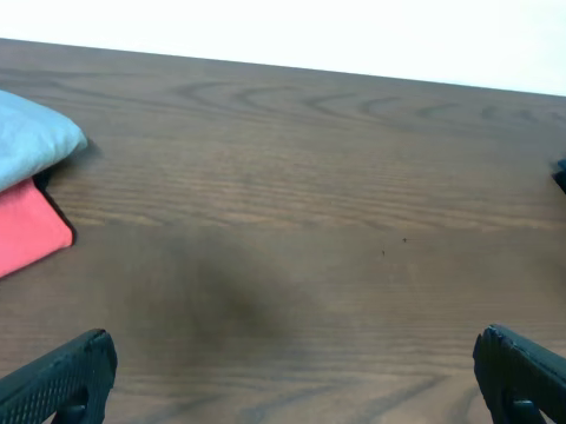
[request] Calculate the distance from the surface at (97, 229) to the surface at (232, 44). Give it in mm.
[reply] About 386 mm.
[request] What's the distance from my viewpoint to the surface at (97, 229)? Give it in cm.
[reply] About 42.2 cm.
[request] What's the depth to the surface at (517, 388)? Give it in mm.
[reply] About 76 mm.
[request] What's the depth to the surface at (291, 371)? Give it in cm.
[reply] About 35.7 cm.
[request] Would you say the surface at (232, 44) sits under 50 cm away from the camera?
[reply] No.
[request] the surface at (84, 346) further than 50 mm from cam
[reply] Yes.
